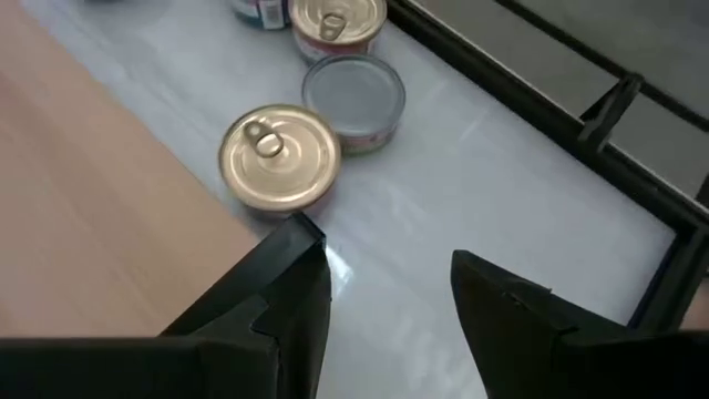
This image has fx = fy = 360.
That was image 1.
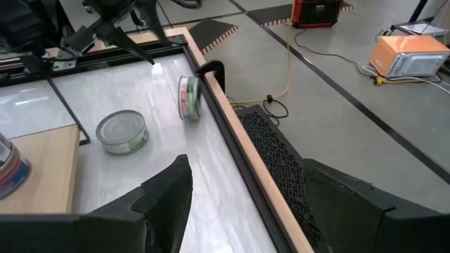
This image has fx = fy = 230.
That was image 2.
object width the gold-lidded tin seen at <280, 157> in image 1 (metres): 0.082
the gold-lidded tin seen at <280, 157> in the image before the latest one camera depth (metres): 0.247
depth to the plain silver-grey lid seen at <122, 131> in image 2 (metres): 0.406
